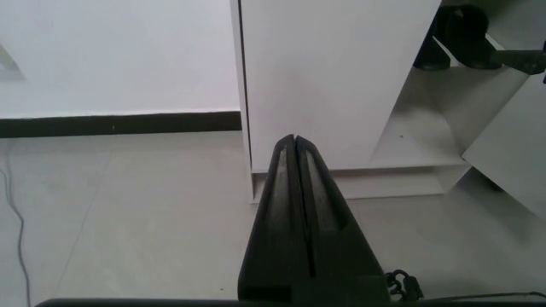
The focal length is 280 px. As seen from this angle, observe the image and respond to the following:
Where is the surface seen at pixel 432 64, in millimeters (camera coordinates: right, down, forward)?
(302, -171, 510)

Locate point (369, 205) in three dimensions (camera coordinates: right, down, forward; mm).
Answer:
(277, 136, 773)

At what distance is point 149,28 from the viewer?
25.71 inches

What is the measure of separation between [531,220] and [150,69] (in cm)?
111.6

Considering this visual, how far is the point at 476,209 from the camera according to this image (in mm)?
771

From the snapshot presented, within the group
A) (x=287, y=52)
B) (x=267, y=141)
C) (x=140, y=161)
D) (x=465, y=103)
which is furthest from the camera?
(x=140, y=161)

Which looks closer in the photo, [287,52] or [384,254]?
[287,52]

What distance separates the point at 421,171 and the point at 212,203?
0.61m

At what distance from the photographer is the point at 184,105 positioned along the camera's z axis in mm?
820

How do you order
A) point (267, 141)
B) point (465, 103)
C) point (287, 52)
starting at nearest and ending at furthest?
1. point (287, 52)
2. point (267, 141)
3. point (465, 103)

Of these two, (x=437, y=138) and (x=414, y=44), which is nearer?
(x=414, y=44)

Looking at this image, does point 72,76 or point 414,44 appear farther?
point 72,76

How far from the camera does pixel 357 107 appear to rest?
1.651ft

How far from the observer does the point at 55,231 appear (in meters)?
0.69

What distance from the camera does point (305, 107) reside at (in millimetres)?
494

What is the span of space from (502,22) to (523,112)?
198 mm

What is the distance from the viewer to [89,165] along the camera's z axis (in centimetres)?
80.8

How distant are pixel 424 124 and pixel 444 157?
106 mm

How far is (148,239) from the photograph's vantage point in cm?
68.7

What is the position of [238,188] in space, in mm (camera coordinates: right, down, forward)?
(-90, 88, 778)

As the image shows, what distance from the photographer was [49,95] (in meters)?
0.76

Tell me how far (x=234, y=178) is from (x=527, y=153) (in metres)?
0.67

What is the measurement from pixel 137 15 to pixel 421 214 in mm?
875
